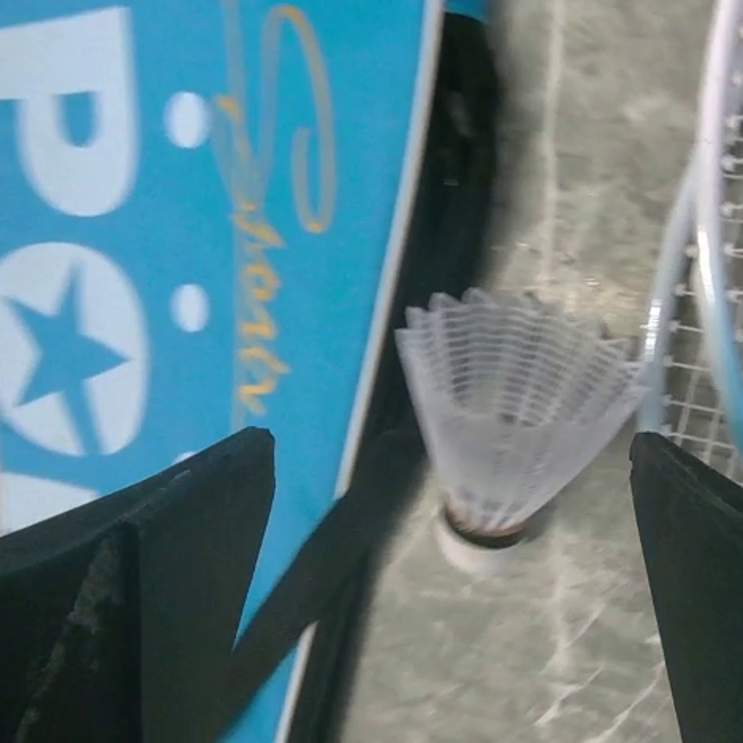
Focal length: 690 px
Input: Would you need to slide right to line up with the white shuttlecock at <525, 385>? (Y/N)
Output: Y
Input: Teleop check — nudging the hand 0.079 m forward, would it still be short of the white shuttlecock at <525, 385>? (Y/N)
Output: N
